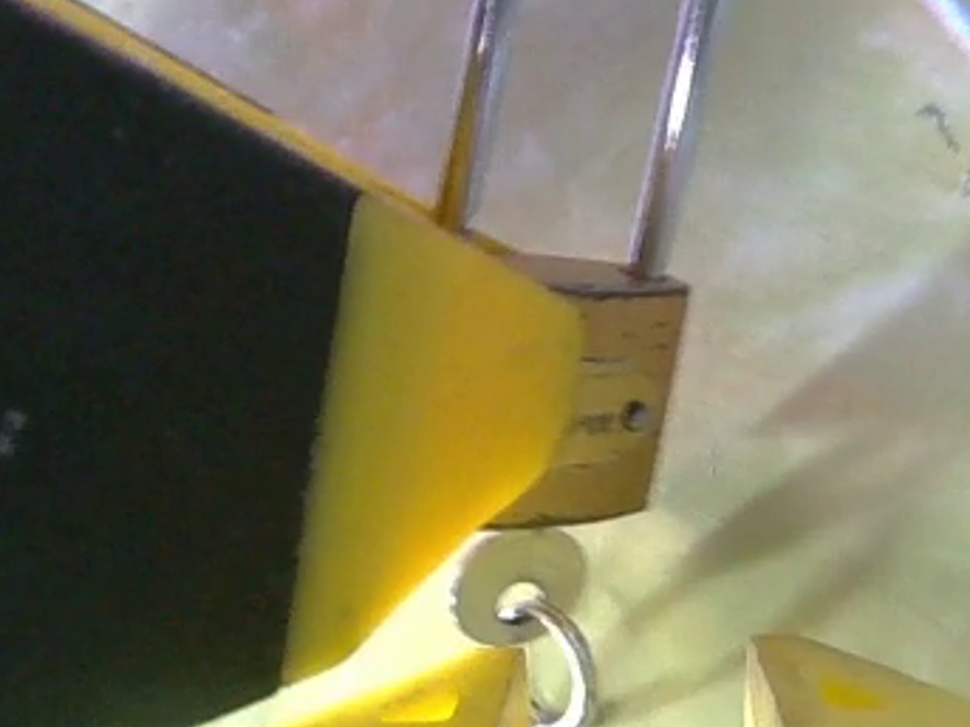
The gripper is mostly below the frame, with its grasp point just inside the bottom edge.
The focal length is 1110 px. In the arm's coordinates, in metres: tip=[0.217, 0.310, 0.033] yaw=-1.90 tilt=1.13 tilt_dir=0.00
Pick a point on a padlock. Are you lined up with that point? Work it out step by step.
Padlock: pixel (609, 405)
Going straight down, the gripper lands at: (636, 696)
Error right in the picture ≈ -0.002 m
Error up in the picture ≈ 0.027 m
Picture right, in the arm's axes = (cos(yaw), sin(yaw)) = (cos(-1.90), sin(-1.90)) = (-0.323, -0.946)
Picture up, in the arm's axes = (-sin(yaw), cos(yaw)) = (0.946, -0.323)
Move = error right × picture right + error up × picture up = -0.002 × (-0.323, -0.946) + 0.027 × (0.946, -0.323) = (0.026, -0.007) m
Target = tip + move = (0.217, 0.310) + (0.026, -0.007) = (0.243, 0.303) m
Distance to move = √(0.026² + (-0.007)²) = 0.027 m
Lined up (within 0.02 m)? 0.027 ≥ 0.02, so no
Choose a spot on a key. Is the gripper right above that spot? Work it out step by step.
Key: pixel (507, 592)
Going straight down, the gripper lands at: (636, 696)
Error right in the picture ≈ -0.024 m
Error up in the picture ≈ 0.016 m
Picture right, in the arm's axes = (cos(yaw), sin(yaw)) = (cos(-1.90), sin(-1.90)) = (-0.323, -0.946)
Picture up, in the arm's axes = (-sin(yaw), cos(yaw)) = (0.946, -0.323)
Move = error right × picture right + error up × picture up = -0.024 × (-0.323, -0.946) + 0.016 × (0.946, -0.323) = (0.023, 0.018) m
Target = tip + move = (0.217, 0.310) + (0.023, 0.018) = (0.240, 0.328) m
Distance to move = √(0.023² + 0.018²) = 0.029 m
Lined up (within 0.02 m)? 0.029 ≥ 0.02, so no
